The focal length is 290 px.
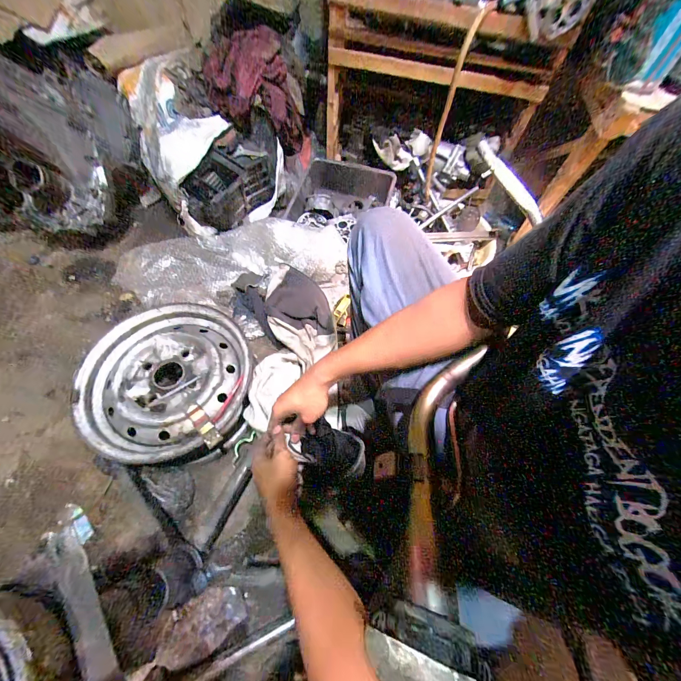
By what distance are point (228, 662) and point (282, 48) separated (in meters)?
1.319

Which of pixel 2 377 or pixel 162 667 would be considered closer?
pixel 162 667

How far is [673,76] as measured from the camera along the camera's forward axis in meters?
0.544

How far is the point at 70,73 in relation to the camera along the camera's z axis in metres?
0.807

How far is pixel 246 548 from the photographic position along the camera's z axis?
503 millimetres

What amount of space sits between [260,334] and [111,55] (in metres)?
0.875

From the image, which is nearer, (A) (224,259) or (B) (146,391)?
(B) (146,391)

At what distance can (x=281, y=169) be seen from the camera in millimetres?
958

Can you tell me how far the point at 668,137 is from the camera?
206 millimetres

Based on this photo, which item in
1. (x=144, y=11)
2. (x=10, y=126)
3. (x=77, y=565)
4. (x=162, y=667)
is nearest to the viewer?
(x=162, y=667)

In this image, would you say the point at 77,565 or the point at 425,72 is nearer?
the point at 77,565

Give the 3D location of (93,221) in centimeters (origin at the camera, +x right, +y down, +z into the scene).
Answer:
(-71.4, -34.4, 83.7)

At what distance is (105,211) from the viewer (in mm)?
833

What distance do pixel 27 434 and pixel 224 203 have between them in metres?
0.785

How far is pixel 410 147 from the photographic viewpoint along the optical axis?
1.004m

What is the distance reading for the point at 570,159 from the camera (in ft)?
2.257

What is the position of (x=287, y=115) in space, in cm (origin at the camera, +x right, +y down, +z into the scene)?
(-15.8, -66.8, 85.8)

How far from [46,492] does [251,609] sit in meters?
0.508

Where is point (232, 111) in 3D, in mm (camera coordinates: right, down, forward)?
(-307, -651, 820)

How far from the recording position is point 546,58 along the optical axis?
68.4cm

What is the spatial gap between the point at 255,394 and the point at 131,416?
0.239 metres

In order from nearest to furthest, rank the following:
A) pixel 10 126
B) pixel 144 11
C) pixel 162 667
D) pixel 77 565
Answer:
pixel 162 667 < pixel 77 565 < pixel 10 126 < pixel 144 11

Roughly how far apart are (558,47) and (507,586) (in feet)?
3.457
